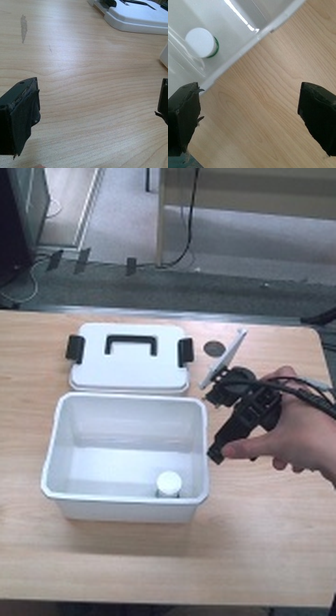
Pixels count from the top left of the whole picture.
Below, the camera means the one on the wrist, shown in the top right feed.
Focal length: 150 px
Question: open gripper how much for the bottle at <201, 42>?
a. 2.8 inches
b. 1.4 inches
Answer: b.

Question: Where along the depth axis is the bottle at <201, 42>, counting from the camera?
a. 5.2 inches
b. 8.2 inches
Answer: b.

